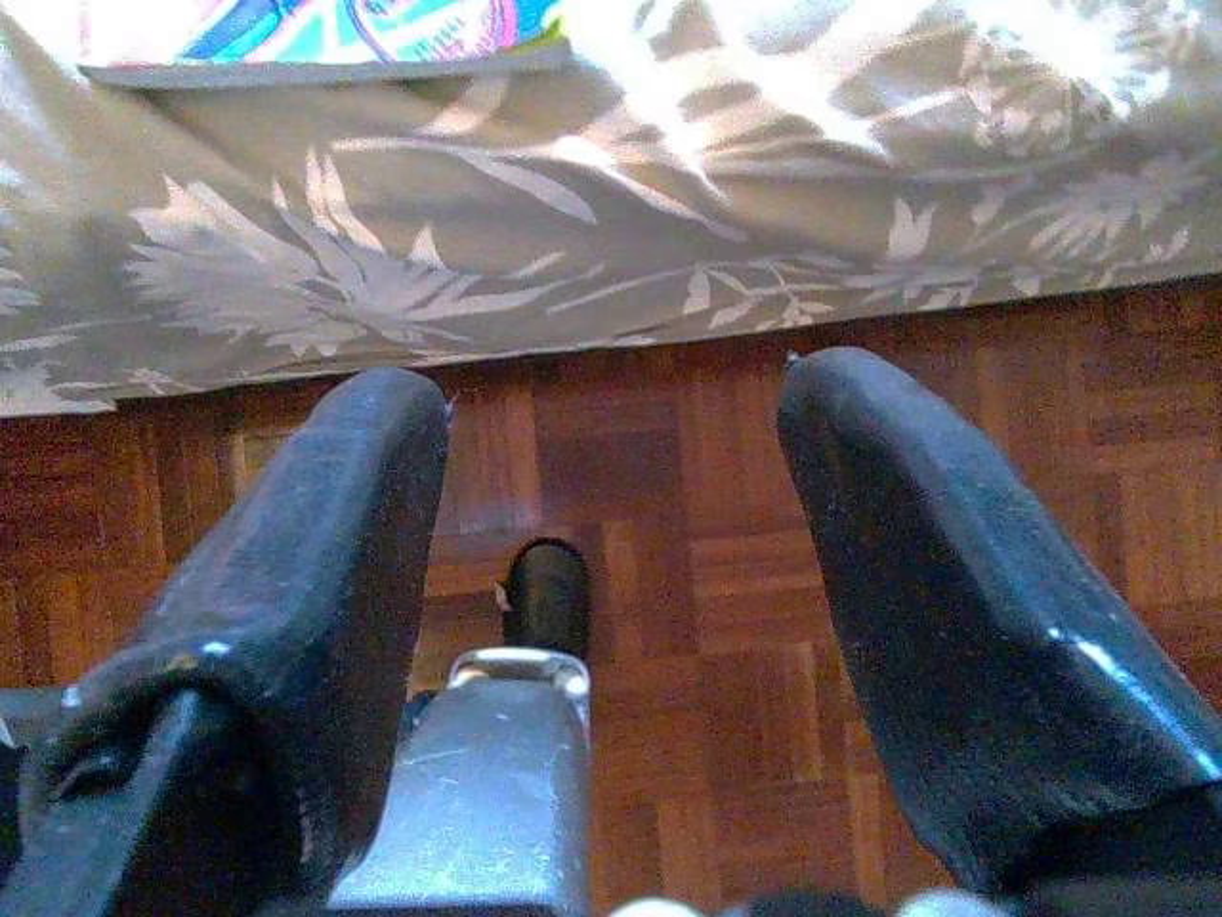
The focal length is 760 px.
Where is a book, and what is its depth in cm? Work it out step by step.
Position in the image: (138, 42)
Opposite edges: (83, 43), (566, 43)
Span in the image = 566 - 83 = 483 px
True span ~ 16.4 cm
Depth = focal length * true span / span in the image = 760 * 16.4 / 483 = 25.8 cm
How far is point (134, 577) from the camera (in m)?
0.700
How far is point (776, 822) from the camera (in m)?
0.712
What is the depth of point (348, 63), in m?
0.264
